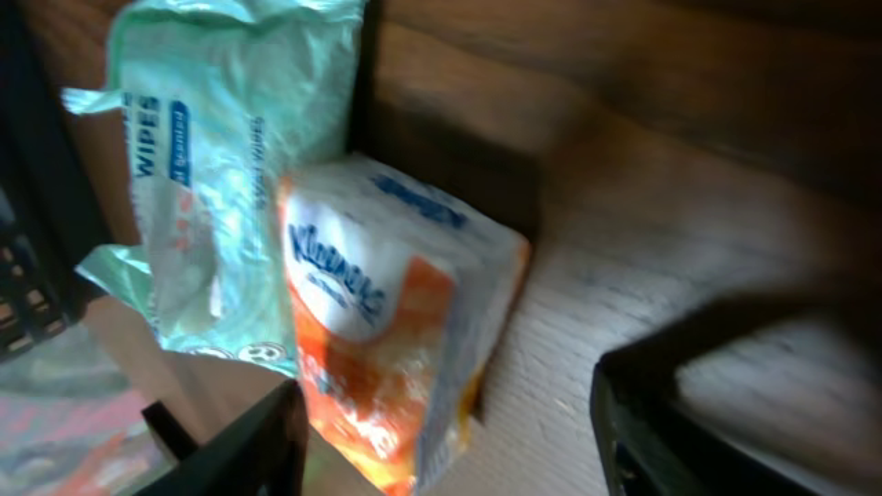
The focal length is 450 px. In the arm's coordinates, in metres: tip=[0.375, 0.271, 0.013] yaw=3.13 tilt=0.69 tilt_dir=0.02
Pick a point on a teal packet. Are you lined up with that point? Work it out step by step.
Teal packet: at (230, 69)
Where the gripper would land, going straight down: (436, 410)
Error right in the image ≈ -0.049 m
Error up in the image ≈ 0.065 m
Image right, in the arm's axes = (cos(yaw), sin(yaw)) = (cos(3.13), sin(3.13)) = (-1.000, 0.012)
Image up, in the arm's axes = (-sin(yaw), cos(yaw)) = (-0.012, -1.000)
Move = error right × image right + error up × image up = -0.049 × (-1.000, 0.012) + 0.065 × (-0.012, -1.000) = (0.048, -0.066) m
New position = tip + move = (0.375, 0.271) + (0.048, -0.066) = (0.423, 0.205) m
Distance to move = √(0.048² + (-0.066)²) = 0.082 m
Lined up (within 0.02 m)? 0.082 ≥ 0.02, so no
